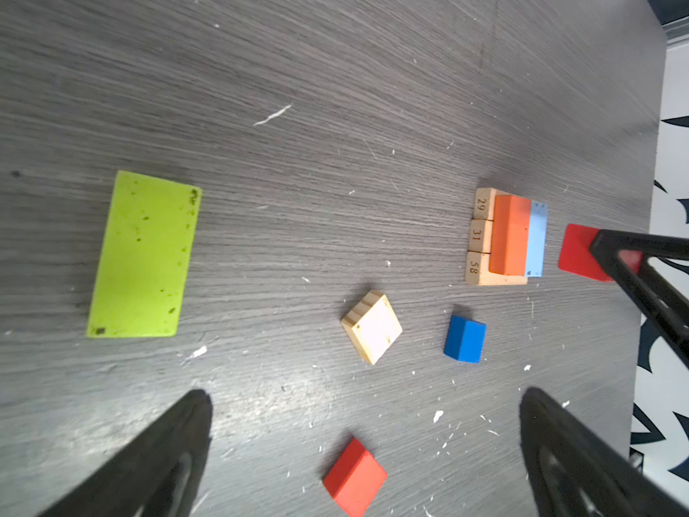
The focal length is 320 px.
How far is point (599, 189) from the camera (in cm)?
42.1
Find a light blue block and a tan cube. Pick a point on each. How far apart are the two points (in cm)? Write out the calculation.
Light blue block: at (538, 208), depth ≈ 27.2 cm
Tan cube: at (370, 323), depth ≈ 19.4 cm
Gap in the image plane ≈ 16.1 cm
Depth gap = 27.2 - 19.4 = 7.8 cm
Distance = √(gap in the image plane² + depth gap²) = √(16.1² + 7.8²) = 17.9 cm
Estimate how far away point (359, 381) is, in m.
0.208
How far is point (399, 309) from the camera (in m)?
0.225
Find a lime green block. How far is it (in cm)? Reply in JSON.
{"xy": [148, 238], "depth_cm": 12.7}
